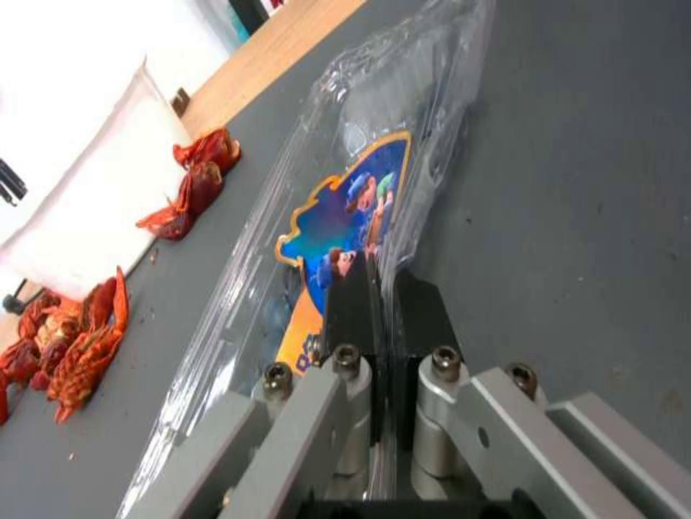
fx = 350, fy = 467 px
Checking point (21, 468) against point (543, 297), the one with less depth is point (543, 297).
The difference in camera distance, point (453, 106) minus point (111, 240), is -6.1 inches.
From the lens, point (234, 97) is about 17.6 inches away.
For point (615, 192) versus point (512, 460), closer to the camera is point (512, 460).
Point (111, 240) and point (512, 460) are 14.3 inches apart.
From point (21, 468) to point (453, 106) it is 15.0 inches.
